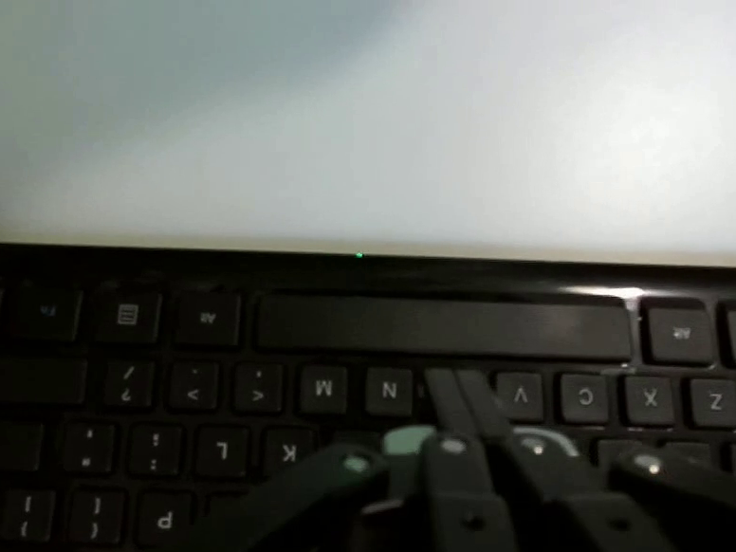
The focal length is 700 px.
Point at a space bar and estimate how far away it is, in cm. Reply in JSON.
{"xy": [445, 325], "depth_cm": 20.8}
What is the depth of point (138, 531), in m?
0.192
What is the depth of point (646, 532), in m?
0.096
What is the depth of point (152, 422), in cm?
20.1
